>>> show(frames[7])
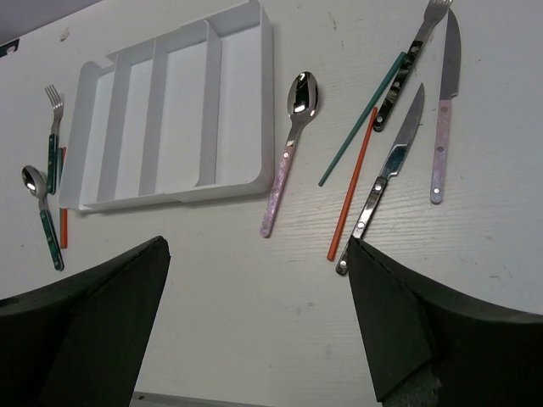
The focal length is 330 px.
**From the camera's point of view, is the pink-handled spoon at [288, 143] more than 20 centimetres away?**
Yes.

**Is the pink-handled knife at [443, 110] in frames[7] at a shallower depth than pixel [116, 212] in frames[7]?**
Yes.

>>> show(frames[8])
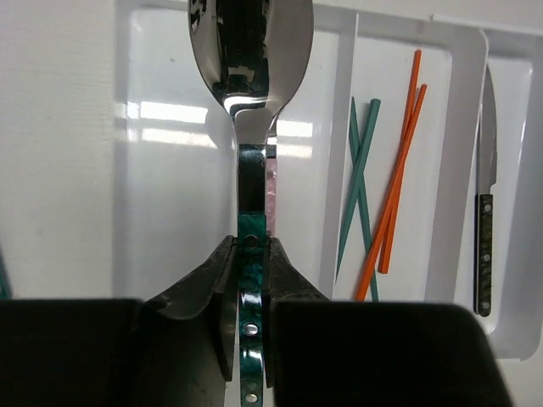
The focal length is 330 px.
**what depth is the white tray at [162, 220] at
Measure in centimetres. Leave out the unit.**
25.5

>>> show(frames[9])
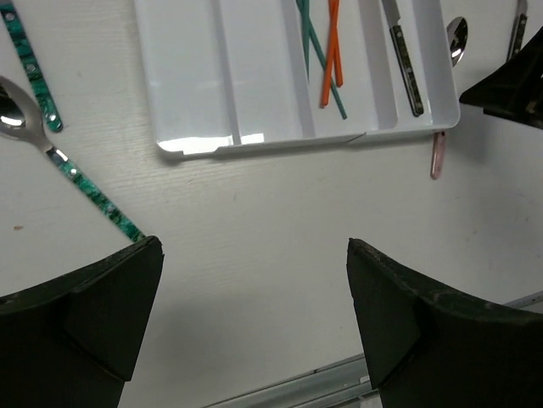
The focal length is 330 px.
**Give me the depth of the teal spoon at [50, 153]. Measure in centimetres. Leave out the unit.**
30.0

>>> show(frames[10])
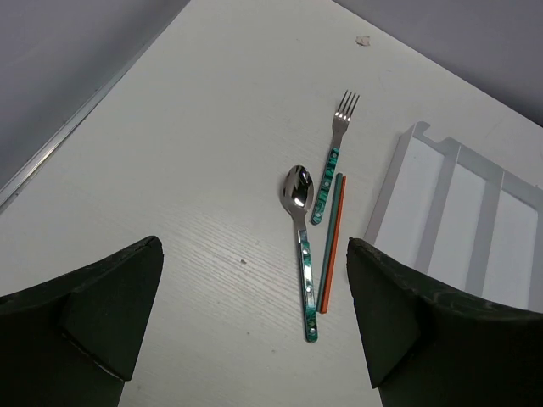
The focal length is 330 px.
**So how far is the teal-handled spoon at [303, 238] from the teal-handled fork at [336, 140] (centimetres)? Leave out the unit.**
16.2

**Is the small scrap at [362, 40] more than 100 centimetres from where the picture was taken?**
No.

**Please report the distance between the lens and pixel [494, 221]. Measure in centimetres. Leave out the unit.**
47.9

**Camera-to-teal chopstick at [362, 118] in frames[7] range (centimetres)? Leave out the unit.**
39.1

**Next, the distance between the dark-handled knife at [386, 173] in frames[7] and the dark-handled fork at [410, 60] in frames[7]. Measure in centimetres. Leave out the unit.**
13.6

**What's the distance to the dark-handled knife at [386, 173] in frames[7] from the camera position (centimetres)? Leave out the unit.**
36.5

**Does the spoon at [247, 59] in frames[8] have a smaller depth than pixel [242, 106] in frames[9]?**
Yes.

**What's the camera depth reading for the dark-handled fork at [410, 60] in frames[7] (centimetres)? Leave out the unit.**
37.8

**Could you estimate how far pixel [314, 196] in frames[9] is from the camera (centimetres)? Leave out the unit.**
37.8

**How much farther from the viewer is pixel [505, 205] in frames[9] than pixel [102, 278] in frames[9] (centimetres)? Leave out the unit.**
36.6

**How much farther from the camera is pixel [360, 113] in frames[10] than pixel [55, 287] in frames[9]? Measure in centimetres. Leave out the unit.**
42.5

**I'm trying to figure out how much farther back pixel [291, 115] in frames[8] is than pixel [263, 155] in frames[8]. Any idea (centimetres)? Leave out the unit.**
13.1

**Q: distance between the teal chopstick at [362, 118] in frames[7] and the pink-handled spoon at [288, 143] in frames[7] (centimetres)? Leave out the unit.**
9.3

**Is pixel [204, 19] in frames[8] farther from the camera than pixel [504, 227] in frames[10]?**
No.

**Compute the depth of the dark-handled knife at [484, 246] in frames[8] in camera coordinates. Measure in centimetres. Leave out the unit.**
29.9

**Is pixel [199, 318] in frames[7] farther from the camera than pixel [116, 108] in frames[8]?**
Yes.

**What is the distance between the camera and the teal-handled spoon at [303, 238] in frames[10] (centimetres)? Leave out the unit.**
41.6

